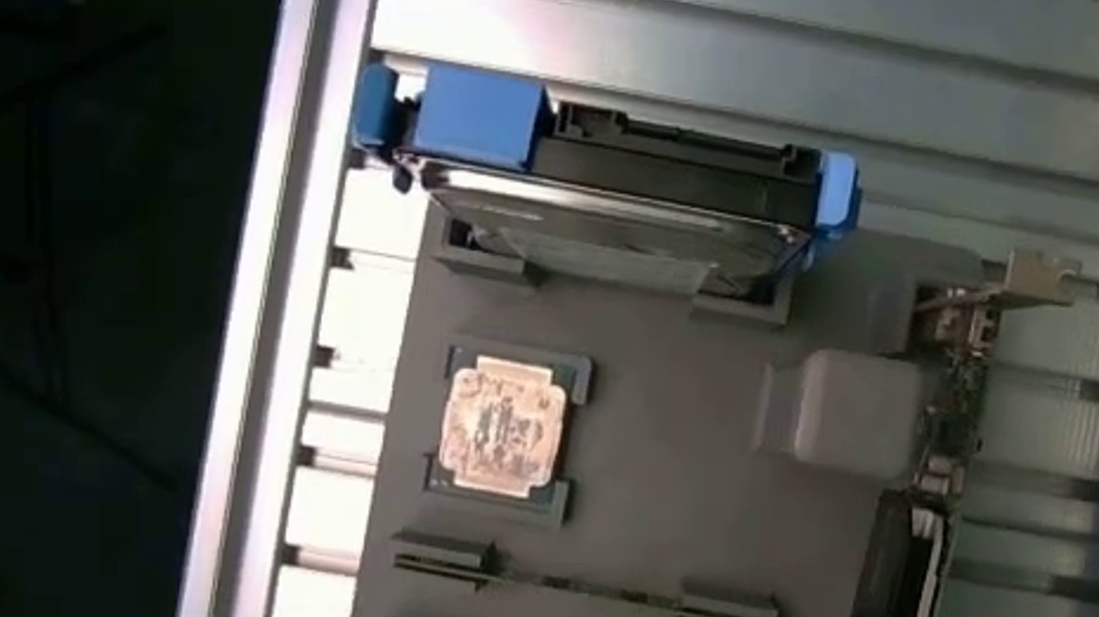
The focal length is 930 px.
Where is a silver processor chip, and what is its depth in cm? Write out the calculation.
Location: (506, 410)
Edge pixels: (490, 493), (513, 363)
Apparent size = √((513 - 490)² + (493 - 363)²) = 132 px
Physical size ≈ 4.9 cm
Depth = focal length × physical size / apparent size = 930 × 4.9 / 132 = 34.5 cm
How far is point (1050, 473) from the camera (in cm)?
37.1
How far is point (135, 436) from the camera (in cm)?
114.0
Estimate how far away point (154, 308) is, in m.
1.14
